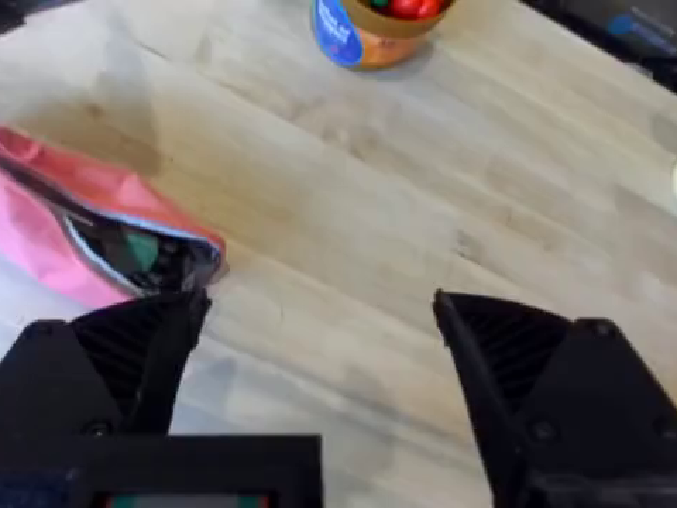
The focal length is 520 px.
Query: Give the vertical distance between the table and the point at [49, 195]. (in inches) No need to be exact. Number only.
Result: 3
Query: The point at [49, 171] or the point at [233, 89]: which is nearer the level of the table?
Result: point at [233, 89]
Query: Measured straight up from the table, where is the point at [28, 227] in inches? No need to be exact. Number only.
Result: 3
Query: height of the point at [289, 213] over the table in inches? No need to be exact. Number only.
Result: 0
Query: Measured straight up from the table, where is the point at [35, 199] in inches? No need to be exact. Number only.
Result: 3
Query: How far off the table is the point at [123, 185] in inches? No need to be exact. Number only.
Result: 3
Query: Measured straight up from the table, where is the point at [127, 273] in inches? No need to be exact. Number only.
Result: 2
